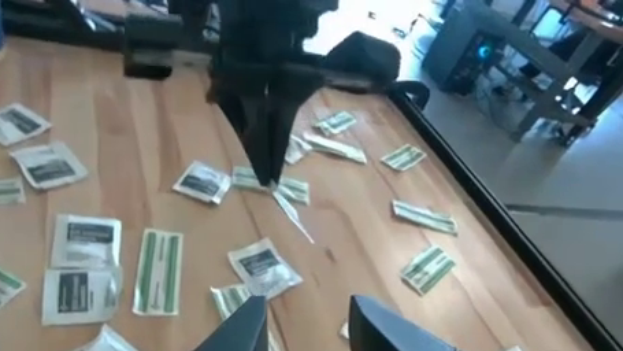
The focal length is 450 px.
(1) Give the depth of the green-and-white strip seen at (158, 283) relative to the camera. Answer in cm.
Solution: 36.3
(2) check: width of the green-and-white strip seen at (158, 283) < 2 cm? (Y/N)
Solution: N
